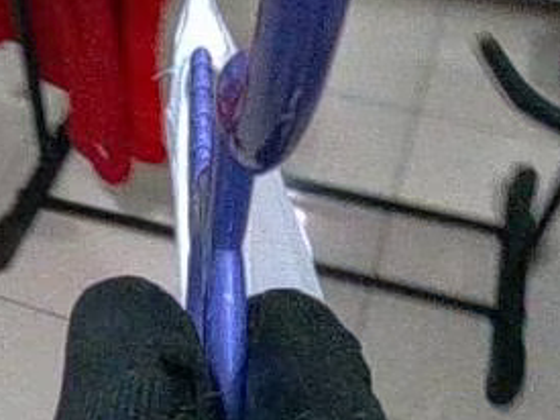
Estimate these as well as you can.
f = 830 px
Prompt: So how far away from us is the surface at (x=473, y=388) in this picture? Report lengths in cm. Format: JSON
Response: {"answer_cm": 100.2}

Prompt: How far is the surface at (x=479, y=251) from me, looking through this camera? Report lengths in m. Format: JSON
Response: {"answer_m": 1.132}

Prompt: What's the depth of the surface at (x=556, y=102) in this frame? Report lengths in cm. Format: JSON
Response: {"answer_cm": 131.4}

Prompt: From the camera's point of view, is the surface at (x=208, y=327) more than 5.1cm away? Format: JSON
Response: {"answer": true}

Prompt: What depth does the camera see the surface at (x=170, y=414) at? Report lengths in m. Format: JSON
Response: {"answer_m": 0.066}

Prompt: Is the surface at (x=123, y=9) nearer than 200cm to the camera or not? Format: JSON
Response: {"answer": true}

